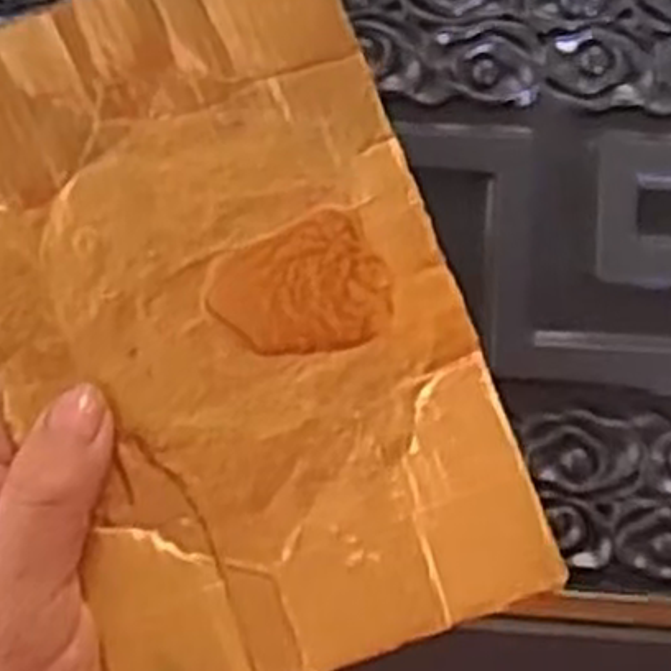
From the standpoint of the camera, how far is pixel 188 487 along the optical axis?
0.962 feet

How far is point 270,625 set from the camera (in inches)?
11.40

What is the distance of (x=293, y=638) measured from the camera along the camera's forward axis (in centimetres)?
28.9

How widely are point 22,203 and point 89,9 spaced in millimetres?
50

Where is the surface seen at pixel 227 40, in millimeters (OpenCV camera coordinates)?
(-26, -71, 278)

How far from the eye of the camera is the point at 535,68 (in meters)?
0.446

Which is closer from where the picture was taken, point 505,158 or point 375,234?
point 375,234

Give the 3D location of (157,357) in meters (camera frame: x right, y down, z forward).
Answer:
(-0.044, 0.005, 0.292)

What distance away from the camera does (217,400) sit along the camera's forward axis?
0.292 meters

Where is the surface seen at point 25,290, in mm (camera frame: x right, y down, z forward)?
(-76, -11, 288)

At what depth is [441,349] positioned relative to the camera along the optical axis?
287mm

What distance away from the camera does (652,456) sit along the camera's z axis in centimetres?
45.6

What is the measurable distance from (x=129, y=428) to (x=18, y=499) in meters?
0.032

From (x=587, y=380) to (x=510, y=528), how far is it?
18.6 cm

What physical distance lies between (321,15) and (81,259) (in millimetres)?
83

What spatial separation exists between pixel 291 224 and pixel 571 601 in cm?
24.4

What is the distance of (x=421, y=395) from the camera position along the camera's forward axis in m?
0.288

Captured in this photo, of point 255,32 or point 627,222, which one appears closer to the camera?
point 255,32

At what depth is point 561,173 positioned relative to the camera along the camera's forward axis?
17.74 inches

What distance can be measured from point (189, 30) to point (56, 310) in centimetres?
7.6
